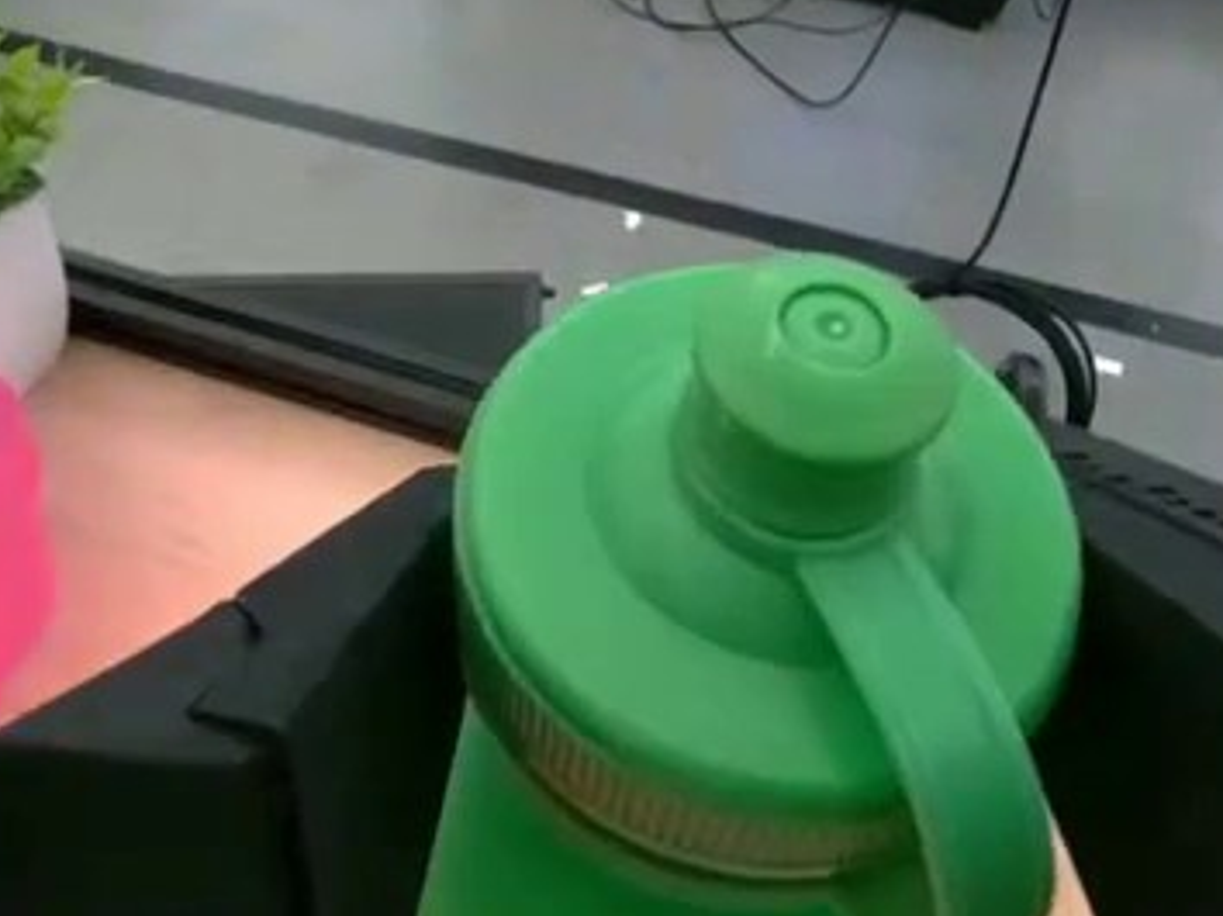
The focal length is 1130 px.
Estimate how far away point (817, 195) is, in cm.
180.3
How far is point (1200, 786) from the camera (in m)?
0.071
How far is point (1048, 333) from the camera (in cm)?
127.8
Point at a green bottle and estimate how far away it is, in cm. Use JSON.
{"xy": [765, 565], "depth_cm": 7.4}
